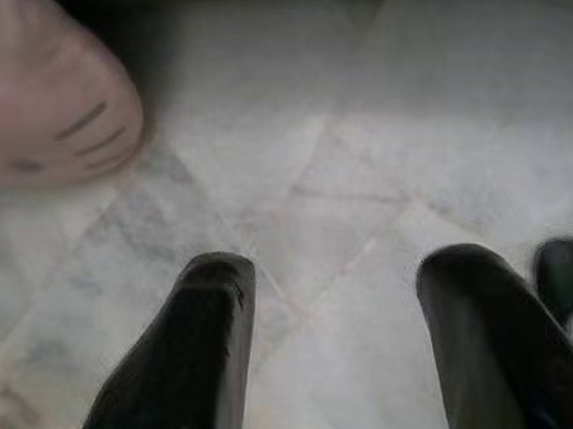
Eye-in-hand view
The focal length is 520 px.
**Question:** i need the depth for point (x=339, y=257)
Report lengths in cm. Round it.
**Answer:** 65 centimeters or so.

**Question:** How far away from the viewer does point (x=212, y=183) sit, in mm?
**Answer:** Roughly 694 millimeters from the viewpoint.

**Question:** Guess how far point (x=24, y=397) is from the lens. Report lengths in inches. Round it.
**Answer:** 31 inches from the camera.

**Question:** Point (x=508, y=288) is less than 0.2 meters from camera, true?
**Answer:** yes

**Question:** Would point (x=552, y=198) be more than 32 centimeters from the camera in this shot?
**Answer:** yes

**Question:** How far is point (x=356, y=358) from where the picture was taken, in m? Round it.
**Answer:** About 0.63 meters from the camera.

